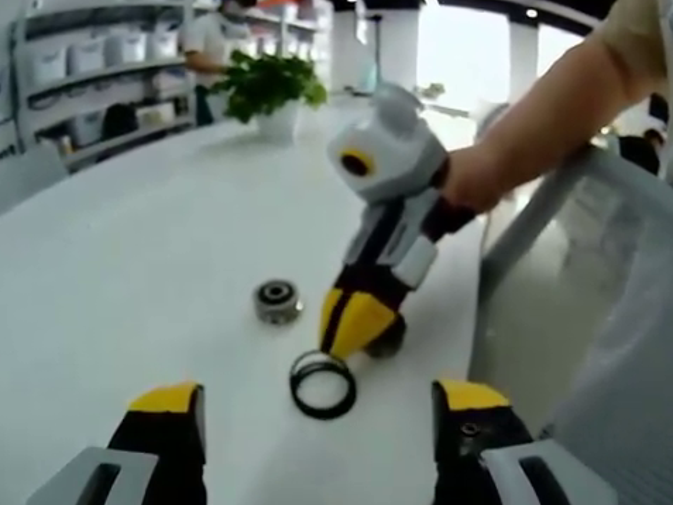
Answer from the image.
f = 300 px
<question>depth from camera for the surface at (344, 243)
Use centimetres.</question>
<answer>It's roughly 36.5 centimetres from the lens.</answer>
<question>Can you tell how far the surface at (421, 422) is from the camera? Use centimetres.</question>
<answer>17.6 centimetres from the camera.</answer>
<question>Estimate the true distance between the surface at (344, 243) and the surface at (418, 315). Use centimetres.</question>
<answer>Somewhere around 13.7 centimetres.</answer>
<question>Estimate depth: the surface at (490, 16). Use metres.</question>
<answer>Roughly 3.436 metres.</answer>
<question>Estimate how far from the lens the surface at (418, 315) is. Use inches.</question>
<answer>Close to 10.4 inches.</answer>
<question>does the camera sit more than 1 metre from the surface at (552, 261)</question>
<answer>Yes</answer>
